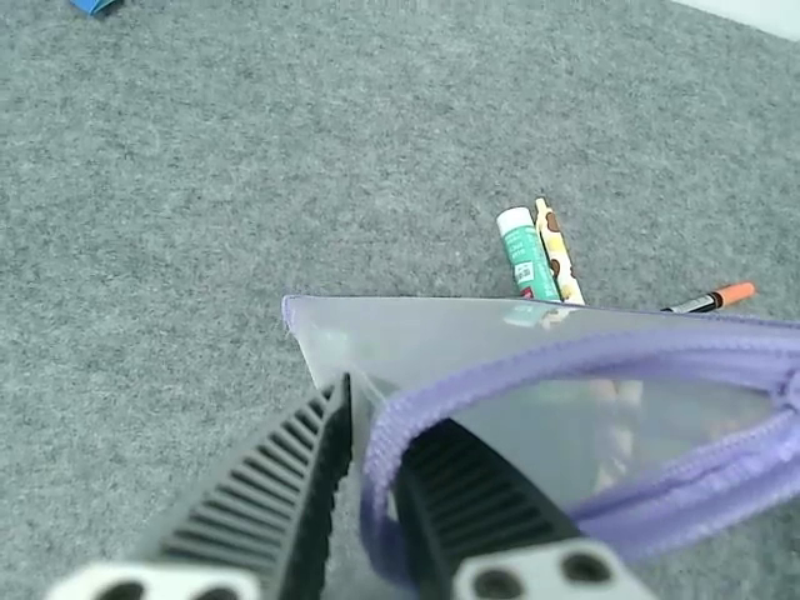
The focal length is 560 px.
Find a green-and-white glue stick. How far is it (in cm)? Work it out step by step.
Location: (526, 253)
Endpoints: (512, 262), (544, 251)
Span in pixels = √((544 - 512)² + (262 - 251)²) = 34 px
Actual span ≈ 1.9 cm
Depth = focal length × actual span / span in pixels = 560 × 1.9 / 34 = 31.3 cm
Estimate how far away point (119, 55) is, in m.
0.358
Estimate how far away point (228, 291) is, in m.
0.306
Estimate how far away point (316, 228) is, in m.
0.328
